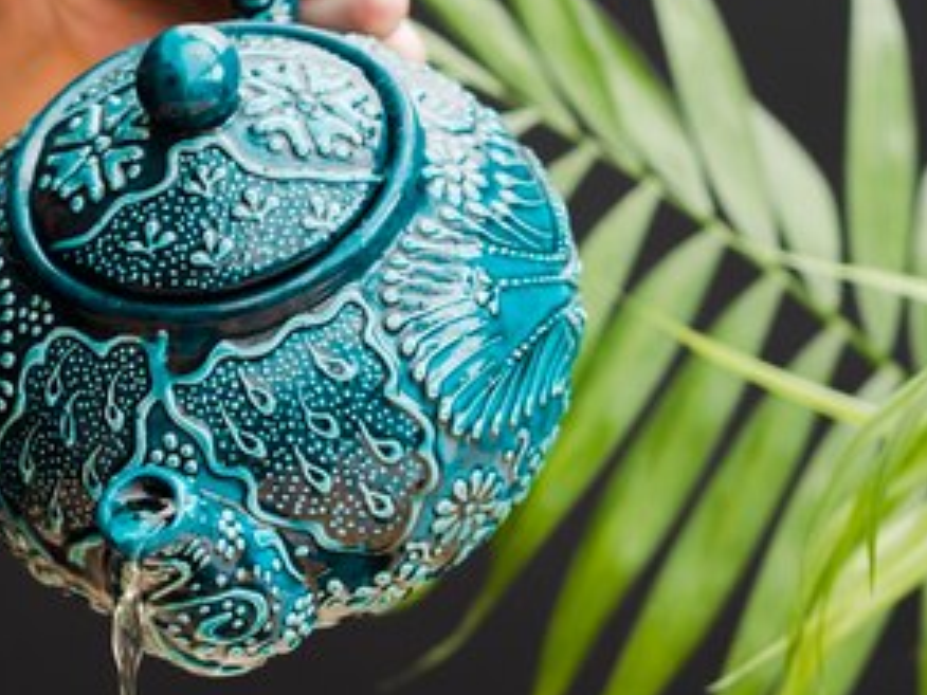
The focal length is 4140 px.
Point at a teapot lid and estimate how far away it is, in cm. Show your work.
Location: (217, 172)
Edges: (14, 223), (417, 125)
Size in the image = √((417 − 14)² + (223 − 125)²) = 415 px
True size ≈ 10.1 cm
Distance from the camera = focal length × true size ÷ size in the image = 4140 × 10.1 ÷ 415 = 100.8 cm
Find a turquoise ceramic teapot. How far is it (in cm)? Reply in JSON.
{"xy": [252, 331], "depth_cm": 99.5}
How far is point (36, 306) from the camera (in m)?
1.018
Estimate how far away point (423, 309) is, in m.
1.003
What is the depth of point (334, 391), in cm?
99.7
